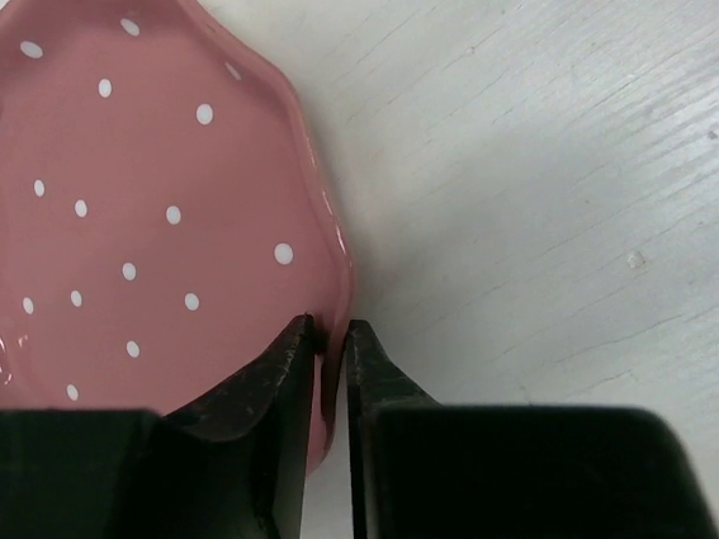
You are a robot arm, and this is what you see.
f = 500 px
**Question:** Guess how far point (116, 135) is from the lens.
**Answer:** 164 mm

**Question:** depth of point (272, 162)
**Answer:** 143 mm

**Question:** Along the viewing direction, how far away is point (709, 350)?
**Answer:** 117 mm

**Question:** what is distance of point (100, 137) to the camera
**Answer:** 167 mm

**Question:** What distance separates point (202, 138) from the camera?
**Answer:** 151 mm

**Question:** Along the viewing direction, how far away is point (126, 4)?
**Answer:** 147 mm

